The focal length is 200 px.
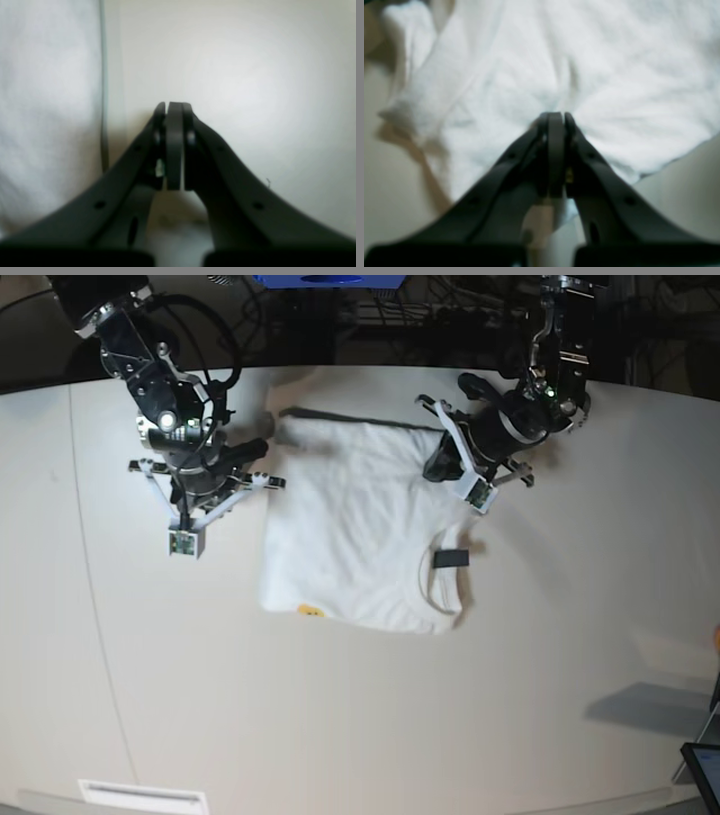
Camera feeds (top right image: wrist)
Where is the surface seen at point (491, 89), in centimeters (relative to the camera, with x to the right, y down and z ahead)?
(-3.1, -2.8, 12.7)

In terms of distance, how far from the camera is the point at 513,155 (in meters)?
0.090

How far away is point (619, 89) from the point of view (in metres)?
0.138

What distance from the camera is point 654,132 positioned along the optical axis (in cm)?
13.6

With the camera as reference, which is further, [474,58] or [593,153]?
[474,58]

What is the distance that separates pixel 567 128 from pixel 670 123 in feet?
0.276

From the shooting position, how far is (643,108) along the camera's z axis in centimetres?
13.8

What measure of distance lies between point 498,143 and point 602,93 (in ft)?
0.252

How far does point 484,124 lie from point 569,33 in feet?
0.271

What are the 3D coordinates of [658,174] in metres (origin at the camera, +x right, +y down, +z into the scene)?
(0.084, 0.030, 0.140)

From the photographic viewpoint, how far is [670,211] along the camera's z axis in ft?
0.453

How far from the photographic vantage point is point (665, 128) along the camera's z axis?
13.7 centimetres

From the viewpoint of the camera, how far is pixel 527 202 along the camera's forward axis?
9.5 cm

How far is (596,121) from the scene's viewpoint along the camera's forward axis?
0.436ft

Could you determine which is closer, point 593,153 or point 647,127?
point 593,153

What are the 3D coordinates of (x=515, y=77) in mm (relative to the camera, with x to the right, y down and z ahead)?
(-16, -35, 131)

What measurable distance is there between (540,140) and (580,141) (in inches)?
0.77

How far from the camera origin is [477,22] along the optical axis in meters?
0.126

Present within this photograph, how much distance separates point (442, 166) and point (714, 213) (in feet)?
0.615
